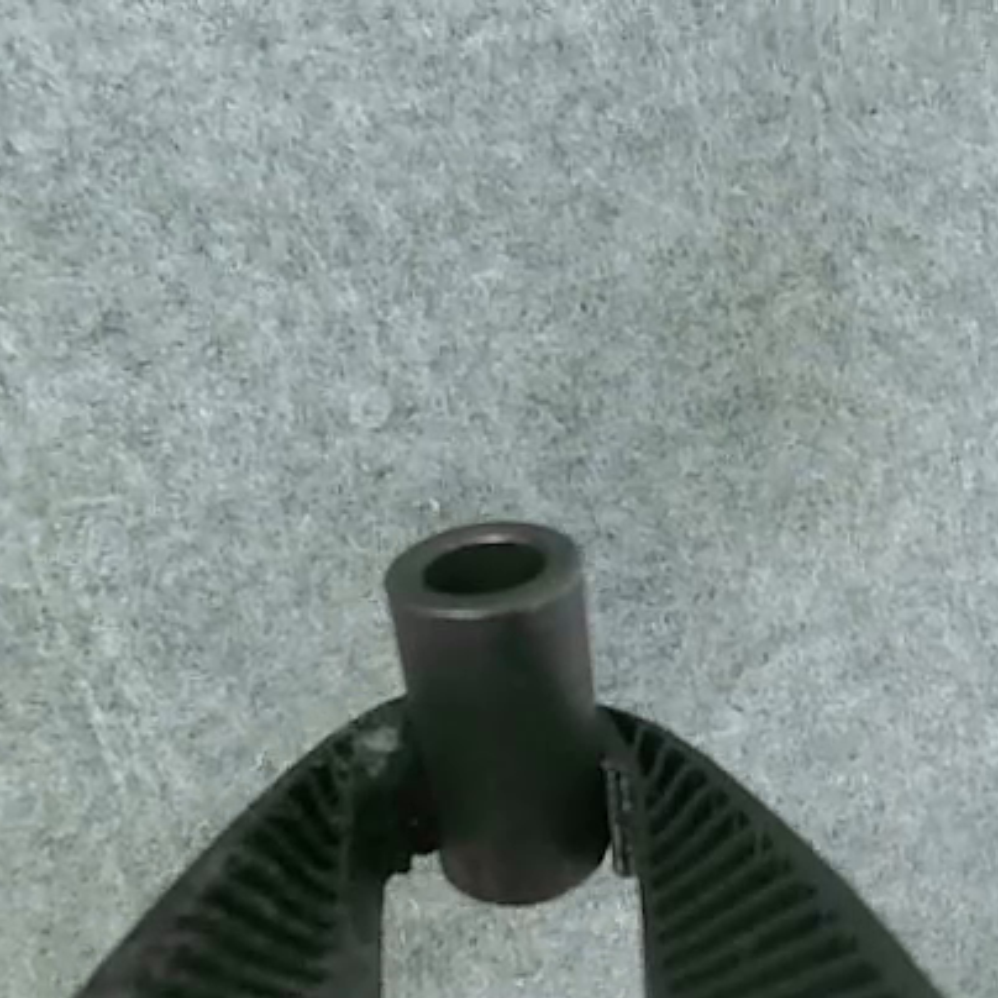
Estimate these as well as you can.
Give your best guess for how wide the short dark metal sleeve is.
roughly 20 mm
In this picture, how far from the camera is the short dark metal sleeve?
About 113 mm.
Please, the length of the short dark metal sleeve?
It measures roughly 44 mm.
